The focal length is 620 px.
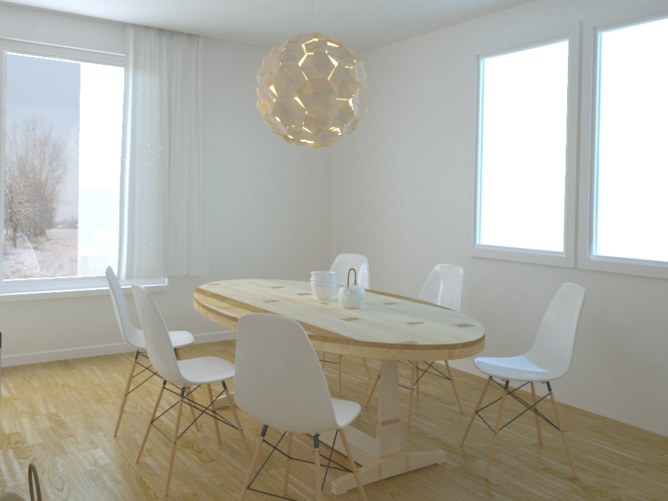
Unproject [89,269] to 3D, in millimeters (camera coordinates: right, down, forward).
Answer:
(-2004, 152, 5107)

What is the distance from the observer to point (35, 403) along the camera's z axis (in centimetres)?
394

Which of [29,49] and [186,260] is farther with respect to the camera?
[186,260]

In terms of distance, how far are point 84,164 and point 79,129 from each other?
11.3 inches

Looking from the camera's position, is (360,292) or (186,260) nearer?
(360,292)

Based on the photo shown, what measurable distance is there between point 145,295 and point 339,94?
1374 mm

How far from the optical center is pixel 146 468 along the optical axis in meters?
3.06

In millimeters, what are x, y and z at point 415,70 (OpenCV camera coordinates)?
(691, -1528, 5230)

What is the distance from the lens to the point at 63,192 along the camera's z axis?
16.2 ft

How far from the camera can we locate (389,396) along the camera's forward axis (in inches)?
119

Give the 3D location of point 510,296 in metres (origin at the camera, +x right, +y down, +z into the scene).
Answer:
(1.26, 0.32, 4.51)

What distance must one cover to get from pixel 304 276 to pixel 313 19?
2527mm

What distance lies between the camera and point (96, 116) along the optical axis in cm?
503

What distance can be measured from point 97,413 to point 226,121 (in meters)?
2.83

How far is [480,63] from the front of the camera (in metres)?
4.60

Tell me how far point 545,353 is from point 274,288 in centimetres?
168

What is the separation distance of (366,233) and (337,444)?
9.26 feet

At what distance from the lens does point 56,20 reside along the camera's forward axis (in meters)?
4.70

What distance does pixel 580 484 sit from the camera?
9.92 feet

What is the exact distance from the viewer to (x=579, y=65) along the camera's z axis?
393cm

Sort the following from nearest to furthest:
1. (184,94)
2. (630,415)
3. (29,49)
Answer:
(630,415) → (29,49) → (184,94)

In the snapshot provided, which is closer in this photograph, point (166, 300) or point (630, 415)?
point (630, 415)

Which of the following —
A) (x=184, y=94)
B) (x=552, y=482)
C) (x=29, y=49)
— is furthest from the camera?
(x=184, y=94)
